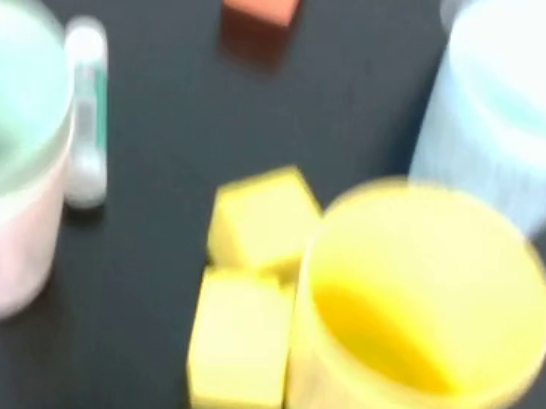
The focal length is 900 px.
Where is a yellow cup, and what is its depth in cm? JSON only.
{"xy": [421, 324], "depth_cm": 35.3}
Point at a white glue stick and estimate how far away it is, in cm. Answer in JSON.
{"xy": [85, 31], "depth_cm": 41.0}
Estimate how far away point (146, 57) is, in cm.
45.5
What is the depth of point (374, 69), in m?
0.461
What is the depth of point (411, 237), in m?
0.327
